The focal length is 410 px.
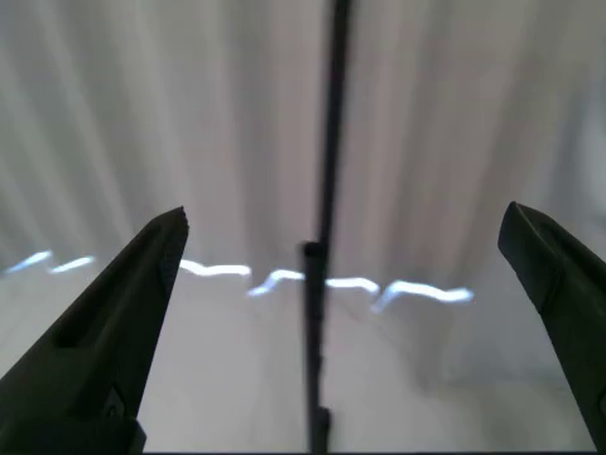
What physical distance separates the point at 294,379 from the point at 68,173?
89.1 cm

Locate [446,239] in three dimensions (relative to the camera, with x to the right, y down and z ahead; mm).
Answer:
(446, 38, 1276)

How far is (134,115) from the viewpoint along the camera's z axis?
3.581 feet

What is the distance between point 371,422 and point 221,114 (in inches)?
34.45

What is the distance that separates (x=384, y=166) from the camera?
3.621ft

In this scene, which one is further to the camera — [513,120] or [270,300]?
[270,300]

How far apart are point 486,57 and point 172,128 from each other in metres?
0.80

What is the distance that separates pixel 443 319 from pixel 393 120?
647 millimetres

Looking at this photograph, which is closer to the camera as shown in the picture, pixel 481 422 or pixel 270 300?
pixel 481 422

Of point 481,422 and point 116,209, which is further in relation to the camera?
point 116,209

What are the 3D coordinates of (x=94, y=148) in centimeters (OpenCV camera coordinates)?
(-58.8, -22.2, 116.3)

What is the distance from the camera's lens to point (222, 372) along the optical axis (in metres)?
1.17

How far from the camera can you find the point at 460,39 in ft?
2.97

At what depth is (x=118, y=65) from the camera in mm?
1008

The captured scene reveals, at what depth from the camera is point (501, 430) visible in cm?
101.9

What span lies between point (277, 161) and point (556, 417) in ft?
3.30

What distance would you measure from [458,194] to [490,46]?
0.40 m

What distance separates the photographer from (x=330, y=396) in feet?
3.61

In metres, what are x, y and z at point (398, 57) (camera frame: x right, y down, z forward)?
(0.218, -0.390, 0.940)

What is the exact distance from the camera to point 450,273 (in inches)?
53.67

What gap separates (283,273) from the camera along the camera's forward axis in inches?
56.74
